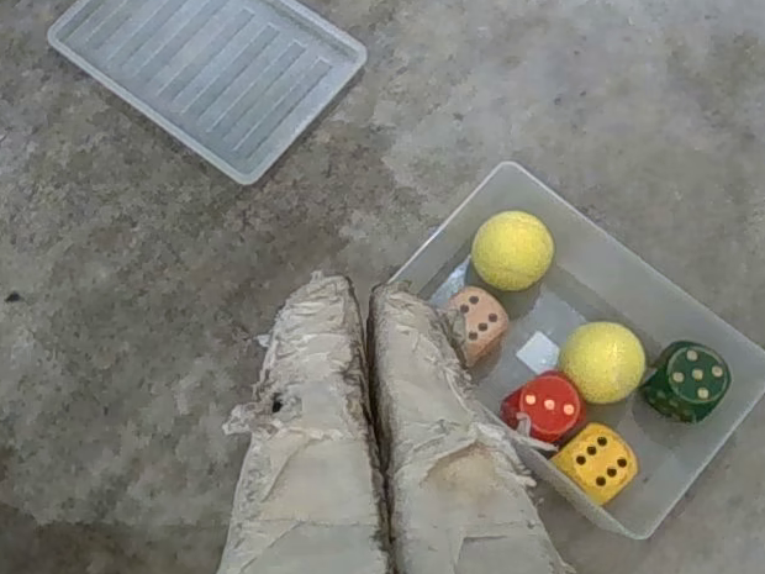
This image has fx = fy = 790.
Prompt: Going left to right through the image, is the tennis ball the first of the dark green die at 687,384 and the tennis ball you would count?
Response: yes

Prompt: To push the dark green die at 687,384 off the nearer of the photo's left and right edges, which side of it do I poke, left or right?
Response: left

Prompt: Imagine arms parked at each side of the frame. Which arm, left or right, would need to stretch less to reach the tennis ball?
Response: right

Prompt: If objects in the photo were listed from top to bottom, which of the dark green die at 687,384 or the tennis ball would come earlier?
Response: the tennis ball

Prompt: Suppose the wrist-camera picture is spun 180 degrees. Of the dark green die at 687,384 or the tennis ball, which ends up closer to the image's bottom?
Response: the tennis ball

